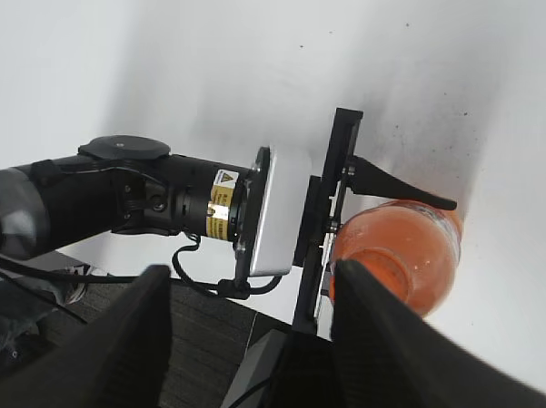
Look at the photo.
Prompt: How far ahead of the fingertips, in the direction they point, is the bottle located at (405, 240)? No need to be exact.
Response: About 8cm, forward only.

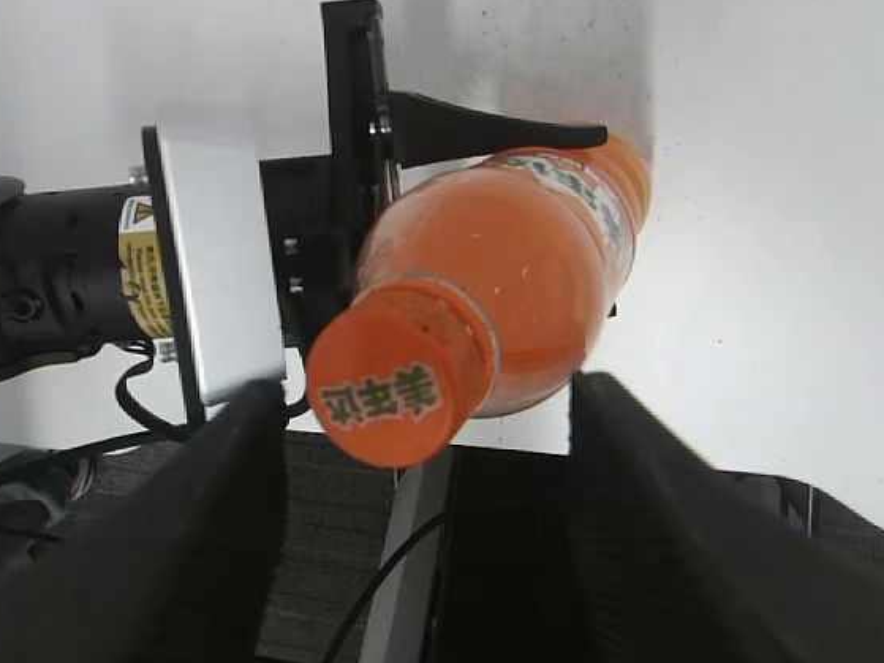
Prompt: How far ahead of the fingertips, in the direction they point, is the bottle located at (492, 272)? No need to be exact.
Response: About 4cm, forward only.

